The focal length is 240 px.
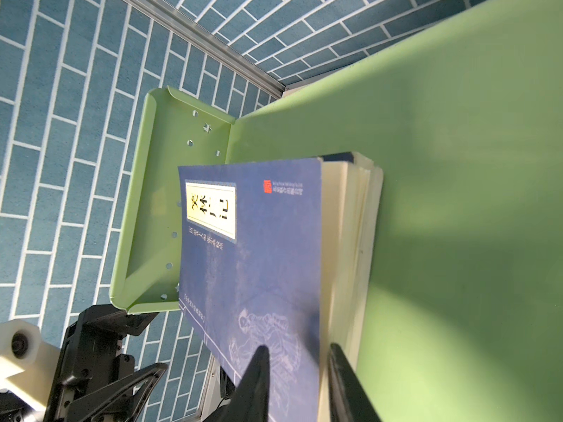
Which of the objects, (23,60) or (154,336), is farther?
(154,336)

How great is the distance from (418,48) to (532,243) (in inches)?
4.03

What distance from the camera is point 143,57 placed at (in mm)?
554

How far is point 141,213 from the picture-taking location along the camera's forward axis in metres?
0.228

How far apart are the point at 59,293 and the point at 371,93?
27.09 inches

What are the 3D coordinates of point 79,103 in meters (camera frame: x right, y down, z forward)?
(-0.398, -0.197, 0.504)

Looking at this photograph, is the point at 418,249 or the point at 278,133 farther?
the point at 278,133

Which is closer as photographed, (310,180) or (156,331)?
(310,180)

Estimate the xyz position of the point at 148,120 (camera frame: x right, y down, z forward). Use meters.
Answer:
(-0.119, -0.076, 0.226)

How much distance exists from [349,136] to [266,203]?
0.231 feet

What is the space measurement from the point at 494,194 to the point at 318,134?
109mm

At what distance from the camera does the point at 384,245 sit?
0.392ft

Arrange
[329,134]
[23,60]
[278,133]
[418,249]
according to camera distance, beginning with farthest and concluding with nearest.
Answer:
1. [23,60]
2. [278,133]
3. [329,134]
4. [418,249]

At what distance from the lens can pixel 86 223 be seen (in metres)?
0.536

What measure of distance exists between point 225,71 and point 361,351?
712 mm

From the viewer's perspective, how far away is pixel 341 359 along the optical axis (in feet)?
0.261

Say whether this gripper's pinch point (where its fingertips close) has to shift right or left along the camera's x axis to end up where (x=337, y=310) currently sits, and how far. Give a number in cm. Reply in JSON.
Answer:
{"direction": "right", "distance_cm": 2.0}

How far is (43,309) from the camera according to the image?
514 mm

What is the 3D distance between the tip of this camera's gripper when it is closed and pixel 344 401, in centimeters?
3.4

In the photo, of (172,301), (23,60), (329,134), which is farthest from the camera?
(23,60)

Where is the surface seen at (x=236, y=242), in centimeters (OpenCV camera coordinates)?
(-2.7, 1.9, 14.7)

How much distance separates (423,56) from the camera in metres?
0.121

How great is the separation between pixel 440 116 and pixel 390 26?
431mm

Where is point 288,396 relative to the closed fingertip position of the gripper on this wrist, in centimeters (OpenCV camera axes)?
(-0.1, 2.5, 1.3)

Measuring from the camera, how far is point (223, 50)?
0.636 metres

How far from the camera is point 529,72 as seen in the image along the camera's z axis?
8.8 centimetres

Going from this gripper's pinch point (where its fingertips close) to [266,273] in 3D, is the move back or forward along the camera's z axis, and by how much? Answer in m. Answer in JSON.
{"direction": "forward", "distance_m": 0.030}
